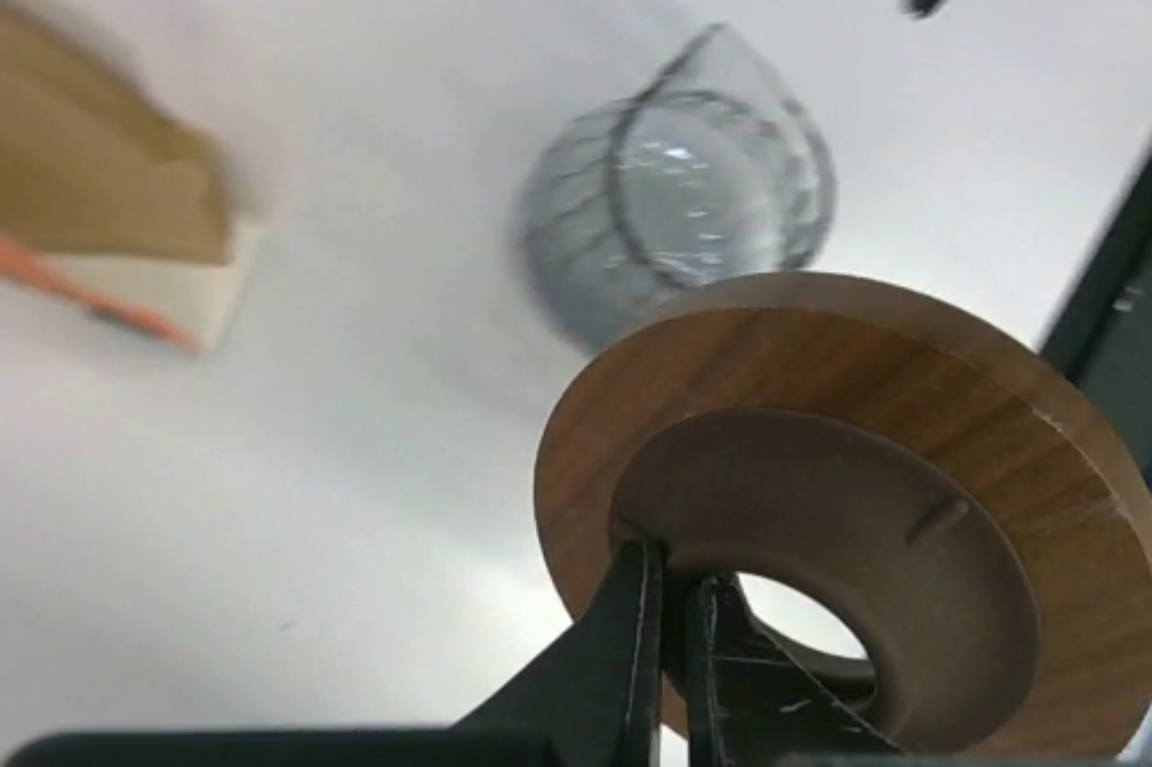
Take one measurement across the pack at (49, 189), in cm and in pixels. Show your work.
Physical span ≈ 7.0 cm
Opposite edges: (16, 280), (100, 55)
Span in the image = √((100 − 16)² + (280 − 55)²) = 240 px
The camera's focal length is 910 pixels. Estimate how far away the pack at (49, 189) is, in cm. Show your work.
Depth = focal length × physical span / span in the image = 910 × 7.0 / 240 = 26.5 cm
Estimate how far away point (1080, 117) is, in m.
0.445
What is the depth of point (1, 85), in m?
0.245
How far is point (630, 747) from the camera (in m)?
0.073
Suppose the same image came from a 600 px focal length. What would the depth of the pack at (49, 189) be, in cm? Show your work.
Depth = focal length × physical span / span in the image = 600 × 7.0 / 240 = 17.5 cm
